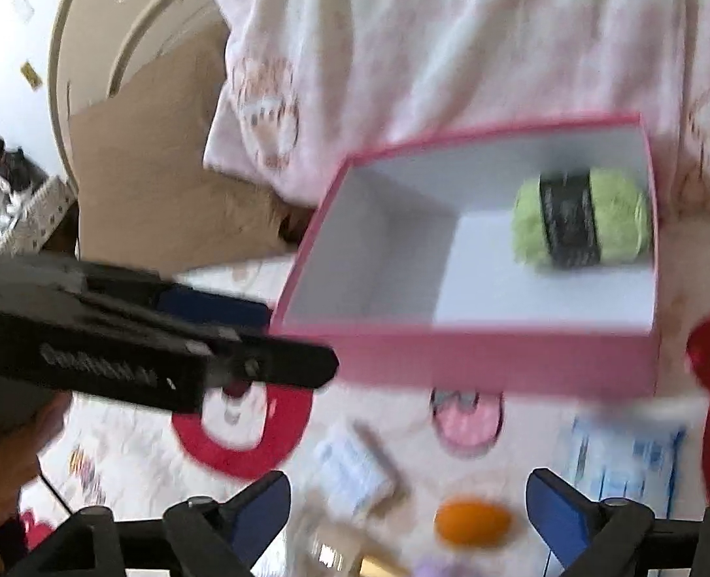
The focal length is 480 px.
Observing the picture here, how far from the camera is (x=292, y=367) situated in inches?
6.97

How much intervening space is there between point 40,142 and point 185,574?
63.19 inches

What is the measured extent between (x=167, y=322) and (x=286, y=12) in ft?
1.329

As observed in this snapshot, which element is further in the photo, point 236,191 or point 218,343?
point 236,191

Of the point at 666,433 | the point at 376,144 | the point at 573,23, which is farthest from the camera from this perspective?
the point at 376,144

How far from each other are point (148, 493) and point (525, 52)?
23.34 inches

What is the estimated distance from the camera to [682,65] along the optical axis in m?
0.295

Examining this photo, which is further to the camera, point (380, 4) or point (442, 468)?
point (380, 4)

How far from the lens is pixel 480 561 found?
0.958 ft

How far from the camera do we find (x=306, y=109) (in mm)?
487

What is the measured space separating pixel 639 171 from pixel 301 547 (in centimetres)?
43.3

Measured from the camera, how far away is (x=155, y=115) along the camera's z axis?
25.42 inches

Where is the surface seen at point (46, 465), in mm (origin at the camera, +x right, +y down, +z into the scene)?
(-512, 257, 639)

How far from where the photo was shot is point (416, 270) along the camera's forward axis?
490mm

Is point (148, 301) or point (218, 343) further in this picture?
point (148, 301)

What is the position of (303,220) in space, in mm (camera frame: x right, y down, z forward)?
(-64, -84, 599)

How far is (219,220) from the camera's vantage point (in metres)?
0.630

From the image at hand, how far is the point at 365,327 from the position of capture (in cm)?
32.8

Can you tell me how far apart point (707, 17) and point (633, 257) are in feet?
0.707

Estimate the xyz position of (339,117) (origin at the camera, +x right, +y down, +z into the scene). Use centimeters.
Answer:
(-1.9, -17.7, 48.2)

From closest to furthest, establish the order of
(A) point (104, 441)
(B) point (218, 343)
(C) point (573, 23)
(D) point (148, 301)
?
(B) point (218, 343)
(D) point (148, 301)
(C) point (573, 23)
(A) point (104, 441)

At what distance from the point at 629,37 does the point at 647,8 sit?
0.102 ft

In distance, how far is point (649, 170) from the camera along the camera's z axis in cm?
28.4
